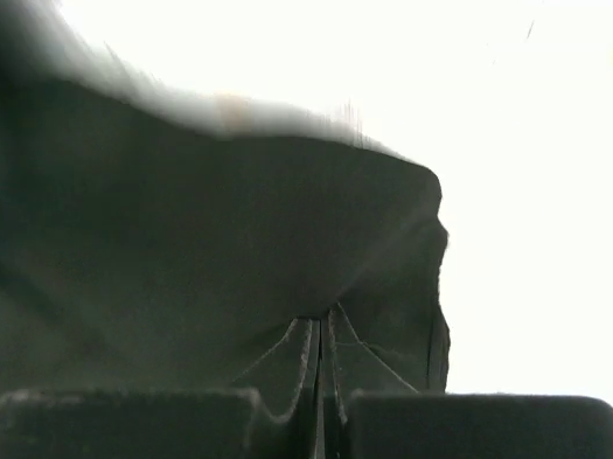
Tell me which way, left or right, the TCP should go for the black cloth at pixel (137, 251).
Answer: Left.
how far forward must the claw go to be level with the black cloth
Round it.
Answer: 0.03 m.
